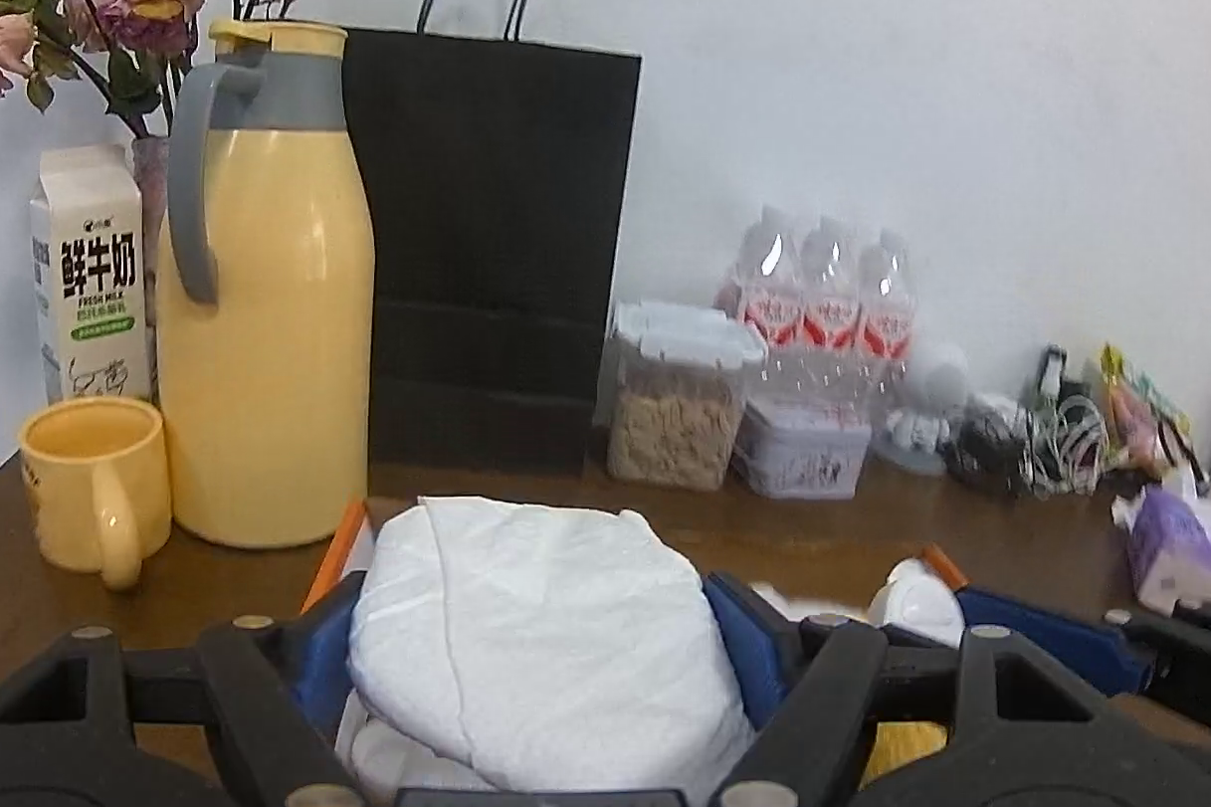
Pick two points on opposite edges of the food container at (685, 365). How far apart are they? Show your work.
Actual size ≈ 10.2 cm
Opposite edges: (617, 387), (743, 404)
Size in pixels = √((743 - 617)² + (404 - 387)²) = 127 px
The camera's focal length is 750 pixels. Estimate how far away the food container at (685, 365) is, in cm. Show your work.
Depth = focal length × actual size / size in pixels = 750 × 10.2 / 127 = 60.2 cm
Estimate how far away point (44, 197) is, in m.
0.42
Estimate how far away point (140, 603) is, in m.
0.37
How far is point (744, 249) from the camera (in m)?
0.67
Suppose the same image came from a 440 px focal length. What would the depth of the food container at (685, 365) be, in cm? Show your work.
Depth = focal length × actual size / size in pixels = 440 × 10.2 / 127 = 35.3 cm
